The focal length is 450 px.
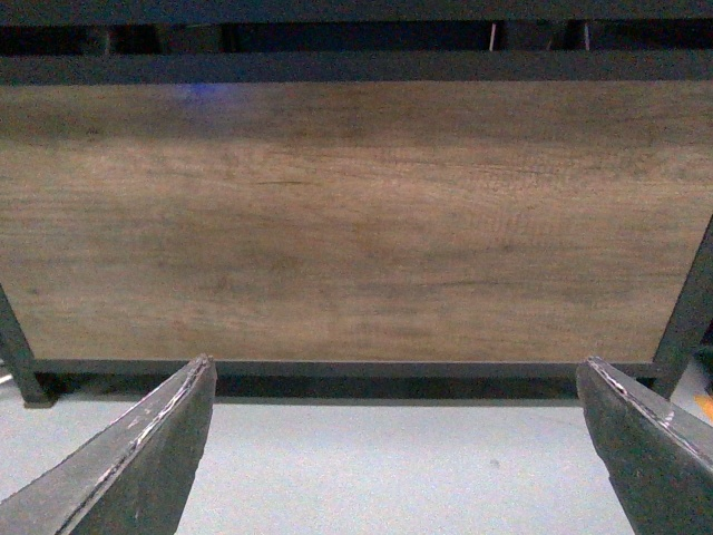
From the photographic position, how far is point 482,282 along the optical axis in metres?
0.594

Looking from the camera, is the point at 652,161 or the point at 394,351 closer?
the point at 652,161

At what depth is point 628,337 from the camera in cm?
62.7

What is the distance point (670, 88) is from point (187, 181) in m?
0.537

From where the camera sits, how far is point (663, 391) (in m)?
0.679

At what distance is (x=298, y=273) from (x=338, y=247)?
0.068 m

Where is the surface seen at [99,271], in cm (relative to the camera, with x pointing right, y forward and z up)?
(-34.7, 59.5, 0.2)

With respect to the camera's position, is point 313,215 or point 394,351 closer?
point 313,215

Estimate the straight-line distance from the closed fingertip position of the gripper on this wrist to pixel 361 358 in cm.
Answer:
57.4

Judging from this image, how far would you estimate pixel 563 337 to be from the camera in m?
0.629

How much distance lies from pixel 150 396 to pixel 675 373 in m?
0.776

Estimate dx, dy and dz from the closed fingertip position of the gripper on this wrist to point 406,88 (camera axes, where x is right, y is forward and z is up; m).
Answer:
(0.044, 0.362, 0.215)

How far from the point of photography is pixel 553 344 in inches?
25.12

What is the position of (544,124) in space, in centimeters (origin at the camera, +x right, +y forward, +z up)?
(20.5, 48.1, 16.2)

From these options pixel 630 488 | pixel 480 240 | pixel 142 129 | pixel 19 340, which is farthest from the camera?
pixel 19 340

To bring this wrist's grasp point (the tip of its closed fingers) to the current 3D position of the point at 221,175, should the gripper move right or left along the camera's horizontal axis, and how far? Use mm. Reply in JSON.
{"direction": "left", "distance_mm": 167}

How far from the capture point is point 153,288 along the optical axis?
1.995ft

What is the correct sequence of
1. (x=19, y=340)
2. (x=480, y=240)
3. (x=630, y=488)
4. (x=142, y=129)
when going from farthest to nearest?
(x=19, y=340) → (x=480, y=240) → (x=142, y=129) → (x=630, y=488)

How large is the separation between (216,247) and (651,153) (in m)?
0.529

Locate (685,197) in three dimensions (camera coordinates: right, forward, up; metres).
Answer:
(0.387, 0.517, 0.088)

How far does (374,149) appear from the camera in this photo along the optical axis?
0.499 m

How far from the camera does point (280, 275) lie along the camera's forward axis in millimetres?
594

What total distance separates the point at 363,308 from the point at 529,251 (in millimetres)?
231

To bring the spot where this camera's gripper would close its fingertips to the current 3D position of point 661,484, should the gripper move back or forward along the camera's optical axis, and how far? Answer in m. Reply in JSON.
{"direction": "back", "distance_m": 0.024}

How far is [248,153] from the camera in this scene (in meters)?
0.505

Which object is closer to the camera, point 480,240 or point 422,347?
point 480,240

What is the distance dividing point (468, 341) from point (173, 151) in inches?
18.20
